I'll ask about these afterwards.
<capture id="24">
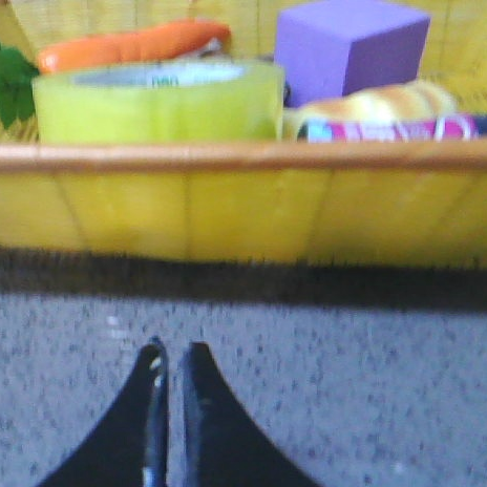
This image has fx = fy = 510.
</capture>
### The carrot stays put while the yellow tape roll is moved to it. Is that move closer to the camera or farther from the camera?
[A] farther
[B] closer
A

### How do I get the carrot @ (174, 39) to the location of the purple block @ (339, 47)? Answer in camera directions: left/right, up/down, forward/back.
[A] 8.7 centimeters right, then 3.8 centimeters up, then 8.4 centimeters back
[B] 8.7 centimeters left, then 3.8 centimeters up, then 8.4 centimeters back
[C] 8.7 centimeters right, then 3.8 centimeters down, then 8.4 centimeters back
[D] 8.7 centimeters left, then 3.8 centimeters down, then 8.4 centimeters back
C

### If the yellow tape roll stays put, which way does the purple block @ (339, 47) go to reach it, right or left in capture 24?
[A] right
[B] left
B

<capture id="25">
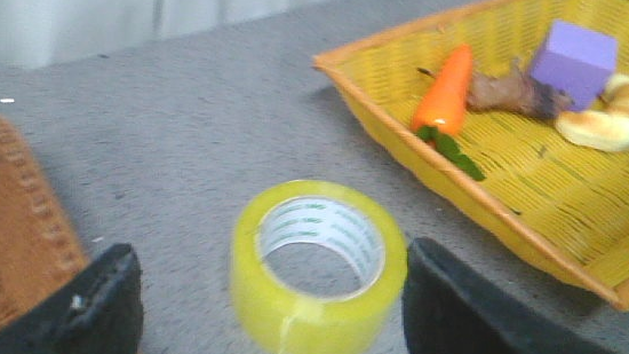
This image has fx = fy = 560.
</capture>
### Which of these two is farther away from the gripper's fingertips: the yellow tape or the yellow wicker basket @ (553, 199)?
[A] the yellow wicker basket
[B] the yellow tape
A

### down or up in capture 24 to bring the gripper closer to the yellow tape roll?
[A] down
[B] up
B

